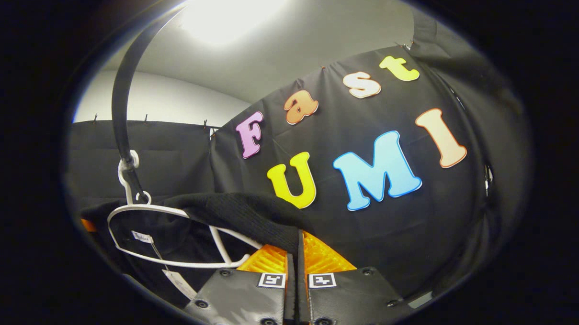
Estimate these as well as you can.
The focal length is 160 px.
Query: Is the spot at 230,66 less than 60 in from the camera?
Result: No
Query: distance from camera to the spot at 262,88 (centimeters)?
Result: It's about 283.5 cm away.
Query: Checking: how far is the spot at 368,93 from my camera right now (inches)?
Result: Approximately 27.1 in.
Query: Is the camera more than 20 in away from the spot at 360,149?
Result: Yes
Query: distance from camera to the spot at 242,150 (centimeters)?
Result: Around 120.8 cm.
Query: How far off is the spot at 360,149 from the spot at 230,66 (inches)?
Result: About 96.7 in, straight-line.
